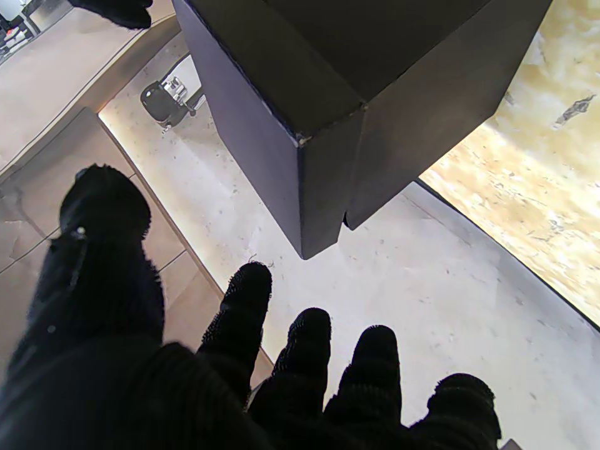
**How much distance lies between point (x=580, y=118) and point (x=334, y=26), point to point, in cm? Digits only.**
18.1

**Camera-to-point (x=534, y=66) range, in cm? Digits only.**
23.5

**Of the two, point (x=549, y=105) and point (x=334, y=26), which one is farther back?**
point (x=549, y=105)

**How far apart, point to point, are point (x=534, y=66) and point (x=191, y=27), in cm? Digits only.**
21.7

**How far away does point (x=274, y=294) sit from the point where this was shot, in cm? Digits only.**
48.2

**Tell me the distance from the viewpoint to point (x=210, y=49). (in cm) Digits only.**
17.7

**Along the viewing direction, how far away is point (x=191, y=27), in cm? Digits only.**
19.4

